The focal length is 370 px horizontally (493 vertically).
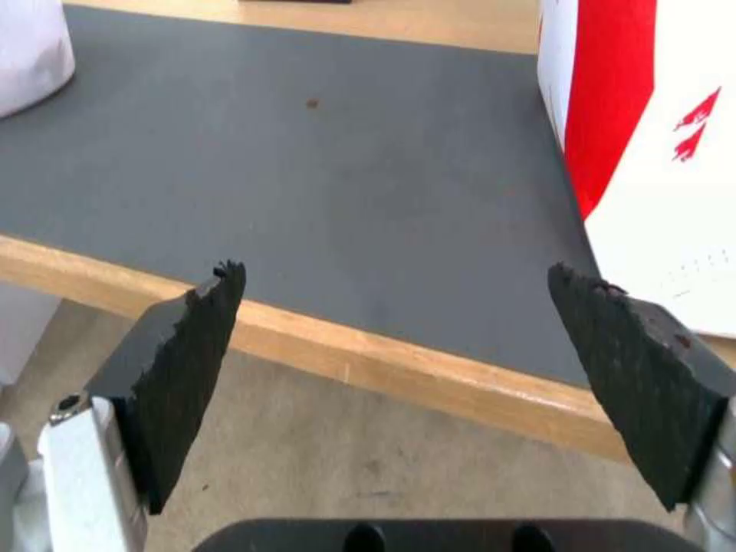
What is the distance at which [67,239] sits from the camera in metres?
0.262

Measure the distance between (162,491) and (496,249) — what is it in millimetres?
224

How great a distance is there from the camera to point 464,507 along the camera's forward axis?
3.109 ft

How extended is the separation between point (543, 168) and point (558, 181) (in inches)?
0.66

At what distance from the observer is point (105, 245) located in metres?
0.258

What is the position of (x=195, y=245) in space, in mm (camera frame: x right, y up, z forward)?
(-120, 16, 256)

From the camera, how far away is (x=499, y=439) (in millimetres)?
1047

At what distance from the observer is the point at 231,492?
3.161 ft

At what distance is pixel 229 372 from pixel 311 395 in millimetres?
270

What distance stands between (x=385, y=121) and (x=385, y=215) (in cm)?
10.8

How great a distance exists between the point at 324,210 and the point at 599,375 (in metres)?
0.209

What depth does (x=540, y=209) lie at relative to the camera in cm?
27.9

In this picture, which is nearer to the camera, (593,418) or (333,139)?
(593,418)

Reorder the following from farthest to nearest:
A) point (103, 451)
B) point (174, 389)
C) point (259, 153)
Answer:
point (259, 153), point (174, 389), point (103, 451)

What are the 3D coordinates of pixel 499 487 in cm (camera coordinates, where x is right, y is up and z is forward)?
(33.9, -41.2, 97.7)

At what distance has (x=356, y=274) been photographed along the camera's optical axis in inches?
9.54

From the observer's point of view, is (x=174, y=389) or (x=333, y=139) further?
(x=333, y=139)

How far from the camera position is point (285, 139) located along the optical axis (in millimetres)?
335

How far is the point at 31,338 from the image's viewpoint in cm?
119.5

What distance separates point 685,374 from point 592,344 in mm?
29

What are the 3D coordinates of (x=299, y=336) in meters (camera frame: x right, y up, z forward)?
(-0.041, -0.026, 0.218)

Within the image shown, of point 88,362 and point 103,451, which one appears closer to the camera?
point 103,451

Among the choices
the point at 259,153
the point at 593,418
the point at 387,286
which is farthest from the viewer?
the point at 259,153
